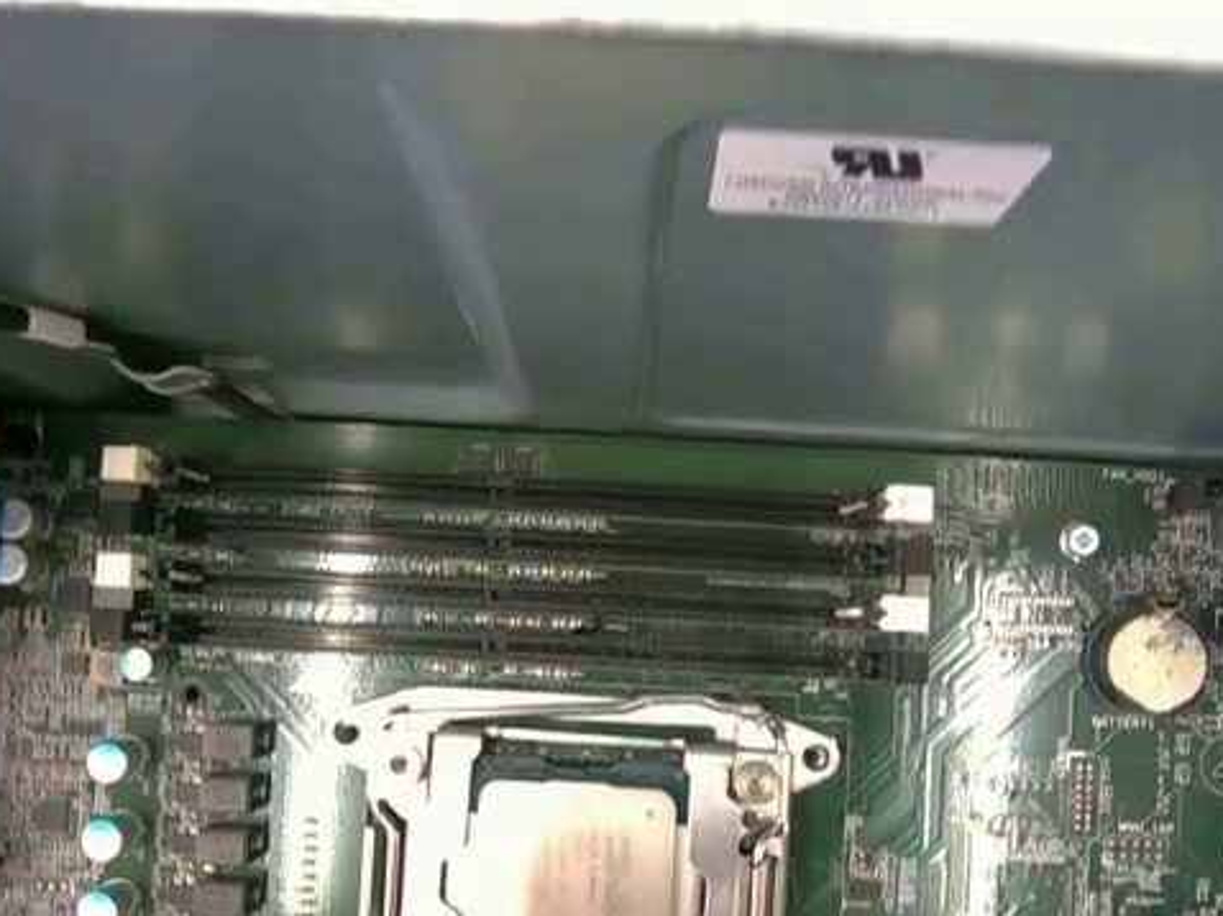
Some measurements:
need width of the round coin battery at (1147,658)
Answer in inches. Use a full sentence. The real-world width of the round coin battery at (1147,658) is close to 0.9in.
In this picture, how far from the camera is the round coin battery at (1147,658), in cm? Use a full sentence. The round coin battery at (1147,658) is at a depth of 19.9cm.
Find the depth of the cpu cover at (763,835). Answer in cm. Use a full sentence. The cpu cover at (763,835) lies at roughly 19.7cm from the camera.
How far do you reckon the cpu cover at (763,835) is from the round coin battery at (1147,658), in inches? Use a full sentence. The actual distance between the cpu cover at (763,835) and the round coin battery at (1147,658) is close to 3.3in.
